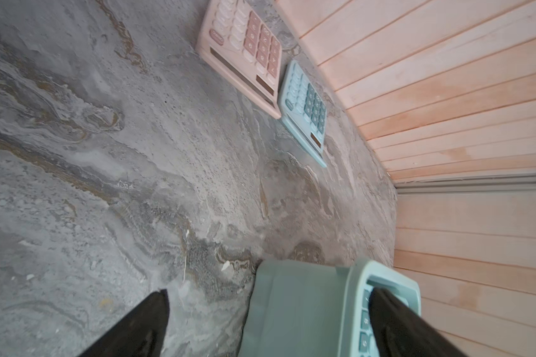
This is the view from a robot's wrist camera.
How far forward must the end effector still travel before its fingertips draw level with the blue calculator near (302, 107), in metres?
roughly 0.287 metres

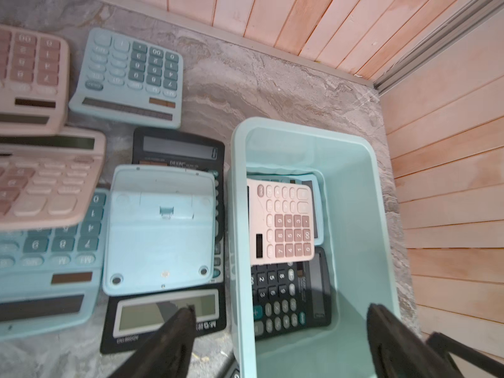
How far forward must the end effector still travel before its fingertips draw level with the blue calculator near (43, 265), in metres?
roughly 0.104 metres

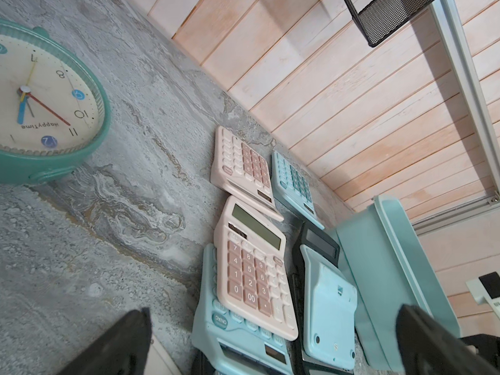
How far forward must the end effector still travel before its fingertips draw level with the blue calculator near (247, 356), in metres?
roughly 0.075 metres

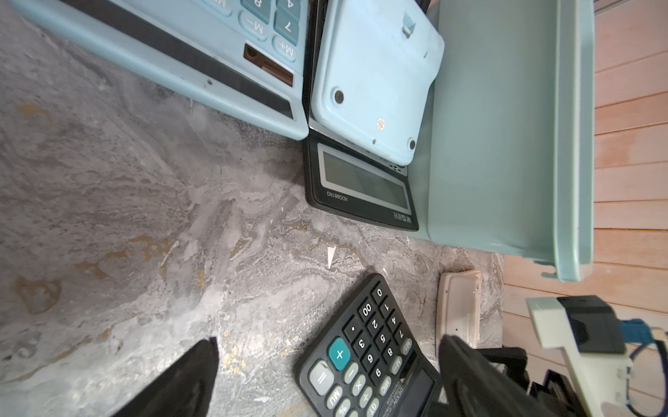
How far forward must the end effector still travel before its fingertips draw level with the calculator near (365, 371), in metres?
roughly 0.070 metres

